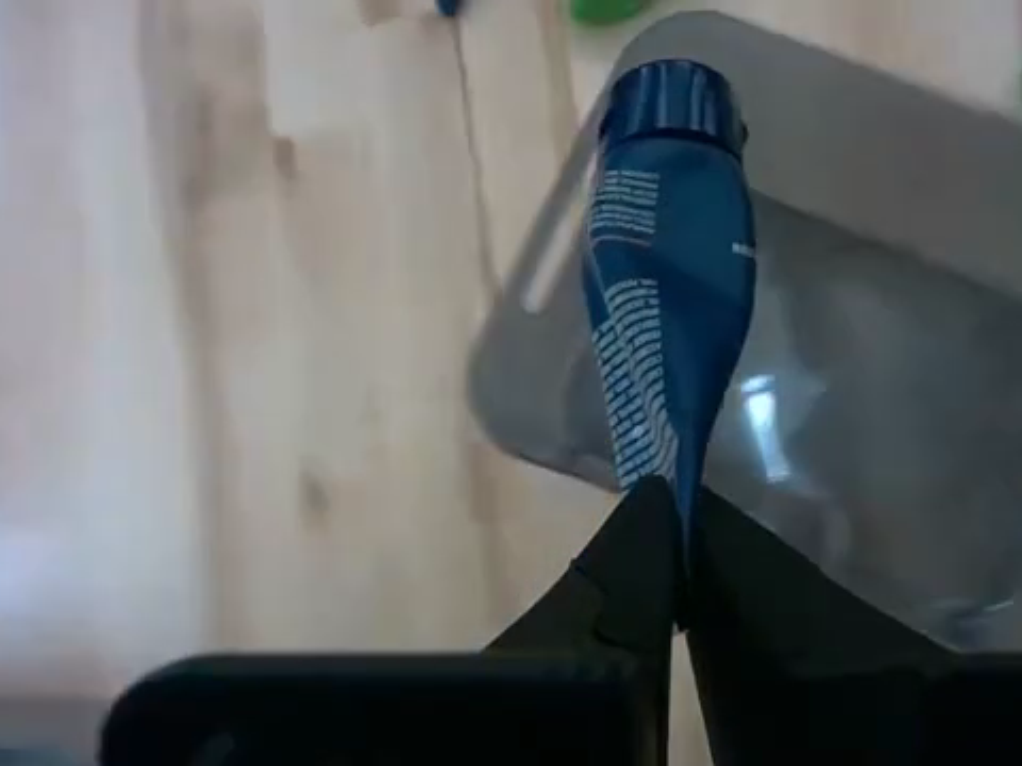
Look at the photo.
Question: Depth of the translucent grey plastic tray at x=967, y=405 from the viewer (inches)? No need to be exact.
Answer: Somewhere near 10 in.

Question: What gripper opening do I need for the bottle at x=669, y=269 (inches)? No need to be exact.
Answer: Approximately 1 in.

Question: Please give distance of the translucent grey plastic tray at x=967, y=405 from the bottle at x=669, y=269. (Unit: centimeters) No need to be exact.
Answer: approx 18 cm

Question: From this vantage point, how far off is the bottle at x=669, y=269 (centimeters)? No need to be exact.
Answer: Close to 11 cm.

